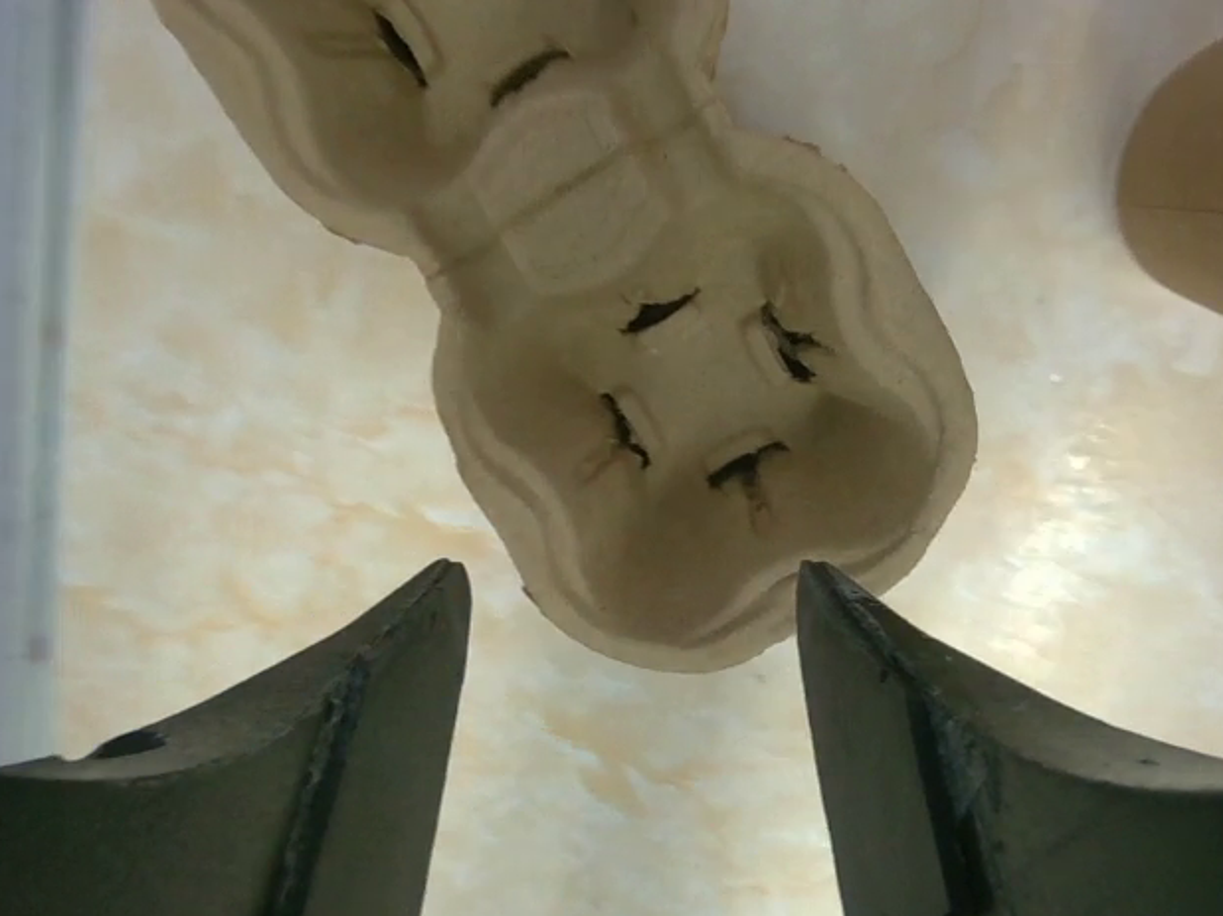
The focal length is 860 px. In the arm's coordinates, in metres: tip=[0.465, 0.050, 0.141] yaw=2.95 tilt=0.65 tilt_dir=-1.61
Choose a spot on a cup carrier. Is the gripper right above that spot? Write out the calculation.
Cup carrier: pixel (707, 396)
Where the gripper would land: (665, 477)
Error right in the picture ≈ 0.011 m
Error up in the picture ≈ 0.022 m
Picture right, in the arm's axes = (cos(yaw), sin(yaw)) = (cos(2.95), sin(2.95)) = (-0.982, 0.190)
Picture up, in the arm's axes = (-sin(yaw), cos(yaw)) = (-0.190, -0.982)
Move = error right × picture right + error up × picture up = 0.011 × (-0.982, 0.190) + 0.022 × (-0.190, -0.982) = (-0.015, -0.020) m
New position = tip + move = (0.465, 0.050) + (-0.015, -0.020) = (0.450, 0.030) m
Distance to move = √((-0.015)² + (-0.020)²) = 0.025 m
Lined up (within 0.02 m)? 0.025 ≥ 0.02, so no
